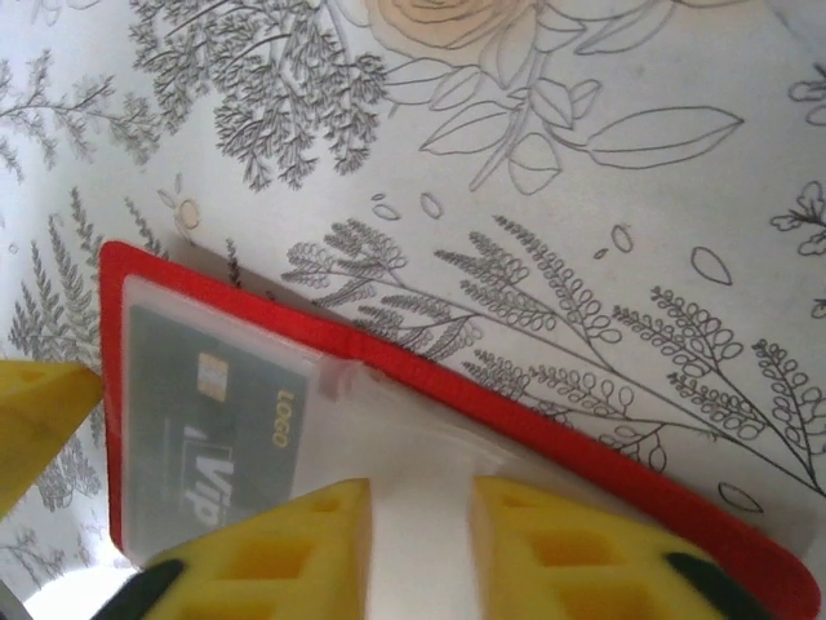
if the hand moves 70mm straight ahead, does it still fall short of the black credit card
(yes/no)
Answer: No.
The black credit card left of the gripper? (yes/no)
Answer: Yes.
